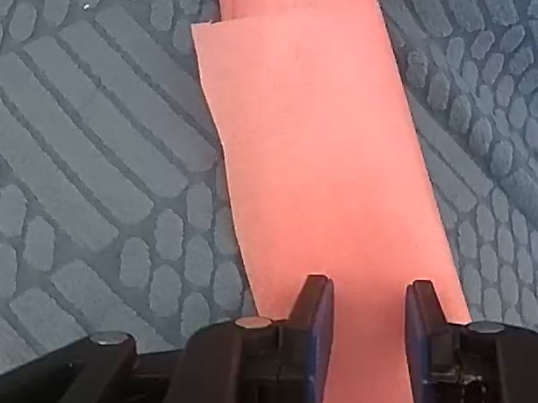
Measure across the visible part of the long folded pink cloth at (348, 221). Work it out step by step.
Real span ~ 5.9 cm
Edge pixels: (239, 251), (434, 199)
Span in the image = sqrt((434 - 239)**2 + (251 - 199)**2) = 202 px
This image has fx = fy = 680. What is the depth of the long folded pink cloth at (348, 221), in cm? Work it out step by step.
Distance = focal length * real span / span in the image = 680 * 5.9 / 202 = 19.9 cm
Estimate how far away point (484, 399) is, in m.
0.10
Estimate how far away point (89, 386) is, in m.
0.08
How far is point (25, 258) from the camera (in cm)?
16.0
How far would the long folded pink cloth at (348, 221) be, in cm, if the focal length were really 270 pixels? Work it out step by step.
Distance = focal length * real span / span in the image = 270 * 5.9 / 202 = 7.9 cm
